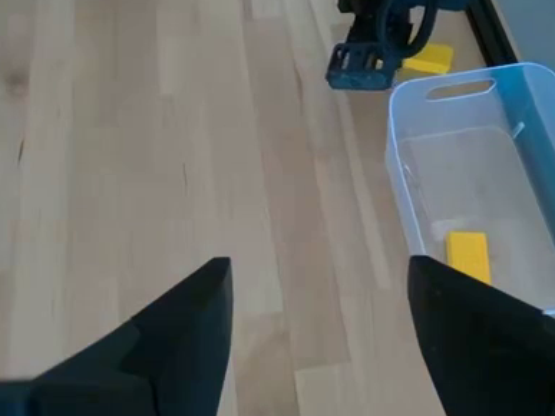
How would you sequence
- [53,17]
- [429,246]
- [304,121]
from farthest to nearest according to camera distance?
1. [53,17]
2. [304,121]
3. [429,246]

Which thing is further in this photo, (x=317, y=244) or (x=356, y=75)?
(x=317, y=244)

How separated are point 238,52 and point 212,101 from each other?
0.065 m

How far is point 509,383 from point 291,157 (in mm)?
385

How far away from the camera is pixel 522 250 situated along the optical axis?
1.307ft

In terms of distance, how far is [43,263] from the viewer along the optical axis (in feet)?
1.384

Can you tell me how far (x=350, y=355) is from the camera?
1.240 ft

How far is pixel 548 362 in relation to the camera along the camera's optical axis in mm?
61

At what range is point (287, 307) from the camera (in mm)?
395

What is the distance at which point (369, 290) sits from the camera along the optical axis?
396mm

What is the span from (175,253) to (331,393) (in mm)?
177

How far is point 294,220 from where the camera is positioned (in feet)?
1.387

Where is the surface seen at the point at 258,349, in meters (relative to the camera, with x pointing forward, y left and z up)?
(0.383, 0.015, -0.115)

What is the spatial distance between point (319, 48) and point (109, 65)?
22.4 centimetres

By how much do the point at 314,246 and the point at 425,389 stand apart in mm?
145

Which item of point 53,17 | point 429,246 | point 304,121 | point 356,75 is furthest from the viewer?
point 53,17

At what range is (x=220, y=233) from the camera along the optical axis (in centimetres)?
42.2

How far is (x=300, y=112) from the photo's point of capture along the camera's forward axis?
463 mm

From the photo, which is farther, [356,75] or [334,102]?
[334,102]

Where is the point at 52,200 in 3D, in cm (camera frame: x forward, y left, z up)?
(44.4, 21.4, 0.8)

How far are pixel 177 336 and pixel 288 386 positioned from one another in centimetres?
32.9

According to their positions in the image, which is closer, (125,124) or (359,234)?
(359,234)

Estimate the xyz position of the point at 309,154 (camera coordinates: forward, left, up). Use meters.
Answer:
(0.446, -0.030, 0.051)
